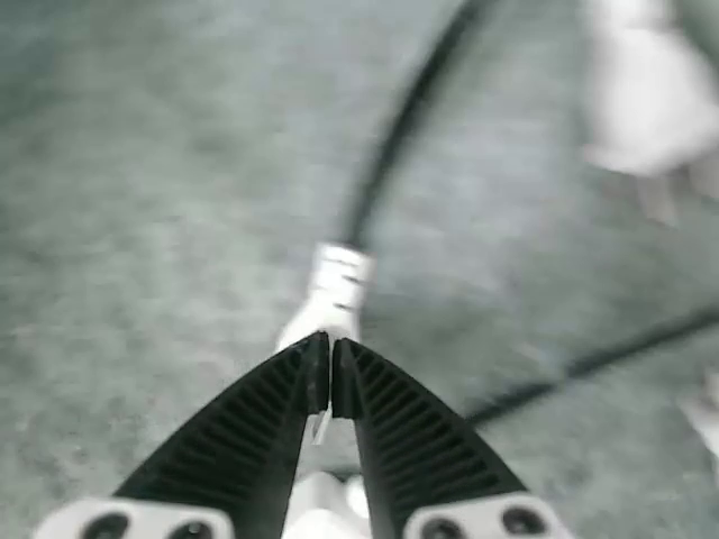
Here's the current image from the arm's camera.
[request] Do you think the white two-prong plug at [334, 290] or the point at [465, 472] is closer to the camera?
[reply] The point at [465, 472]
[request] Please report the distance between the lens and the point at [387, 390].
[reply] 0.105 m
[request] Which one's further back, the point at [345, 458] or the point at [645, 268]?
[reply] The point at [345, 458]
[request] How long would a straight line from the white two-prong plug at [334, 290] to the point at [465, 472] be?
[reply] 0.056 m
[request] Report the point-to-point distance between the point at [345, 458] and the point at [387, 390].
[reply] 0.053 m
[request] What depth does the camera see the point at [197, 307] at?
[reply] 0.128 m
